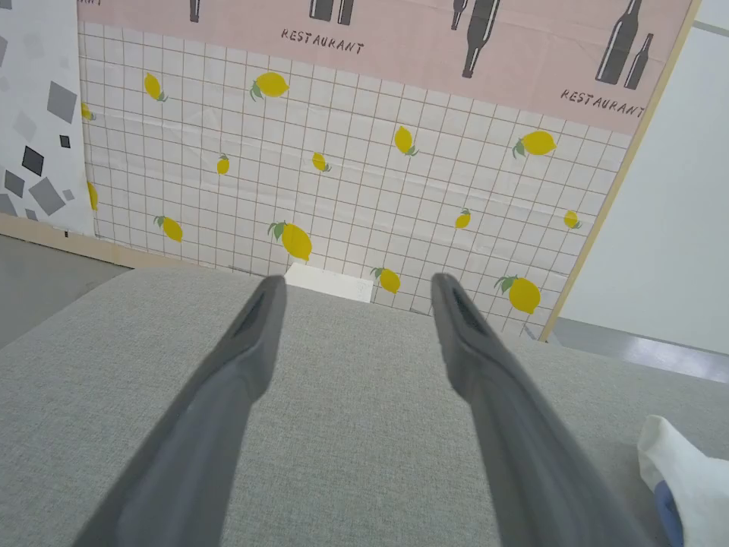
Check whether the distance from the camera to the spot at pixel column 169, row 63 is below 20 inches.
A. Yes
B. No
B.
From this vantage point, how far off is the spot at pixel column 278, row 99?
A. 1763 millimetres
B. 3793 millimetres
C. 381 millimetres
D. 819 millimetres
D.
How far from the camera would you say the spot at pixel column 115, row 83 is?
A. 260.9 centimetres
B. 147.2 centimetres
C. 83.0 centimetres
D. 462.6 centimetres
C.
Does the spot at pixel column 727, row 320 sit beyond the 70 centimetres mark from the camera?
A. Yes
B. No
A.
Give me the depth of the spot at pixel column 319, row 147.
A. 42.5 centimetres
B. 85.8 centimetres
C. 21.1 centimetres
B.
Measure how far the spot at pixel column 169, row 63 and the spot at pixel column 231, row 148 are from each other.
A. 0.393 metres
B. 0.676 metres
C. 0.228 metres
C.
